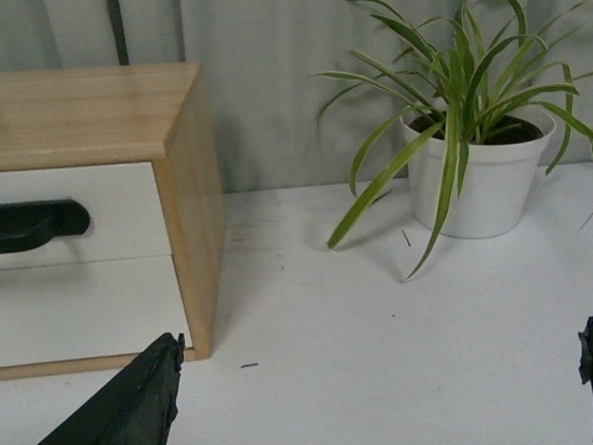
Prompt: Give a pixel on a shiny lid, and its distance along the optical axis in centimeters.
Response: I can't tell, because I don't see any shiny lid.

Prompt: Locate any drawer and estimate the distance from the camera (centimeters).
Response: column 109, row 200, 36.0 cm

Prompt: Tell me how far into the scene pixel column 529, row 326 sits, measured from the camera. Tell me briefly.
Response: Pixel column 529, row 326 appears at a camera distance of 46.4 cm.

